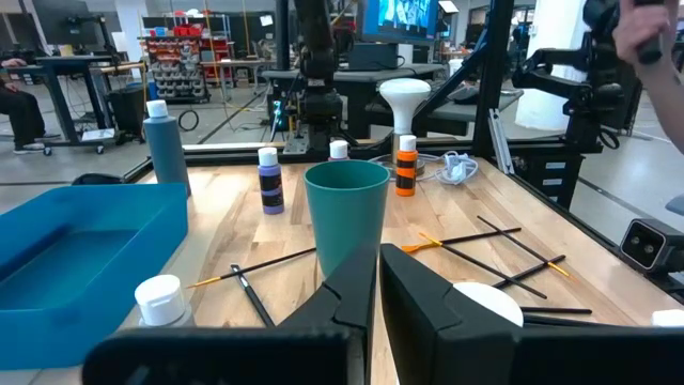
[request] distance camera the cup at pixel (355, 224)
[A] 520mm [B] 323mm
[reply] [B] 323mm
